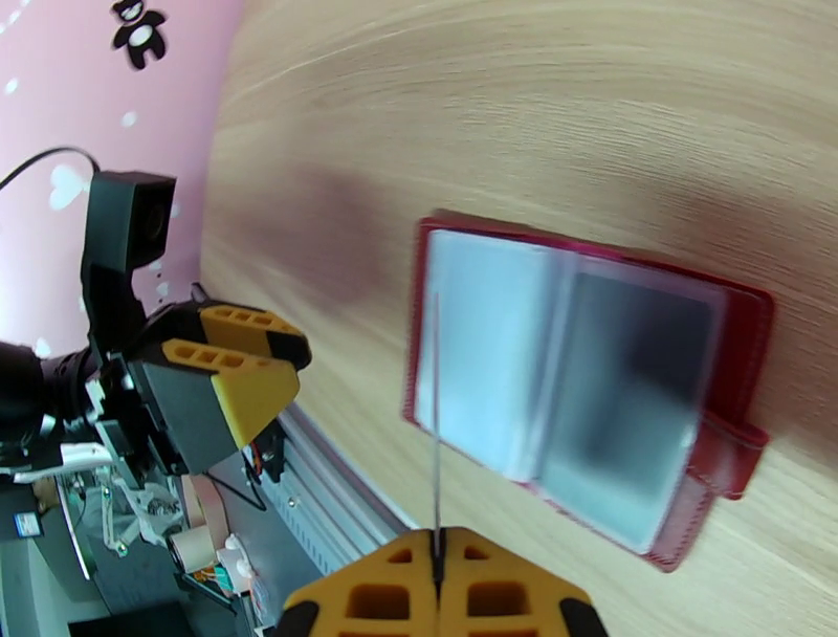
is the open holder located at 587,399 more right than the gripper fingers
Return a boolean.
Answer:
true
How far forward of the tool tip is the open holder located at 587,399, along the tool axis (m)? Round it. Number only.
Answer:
0.06
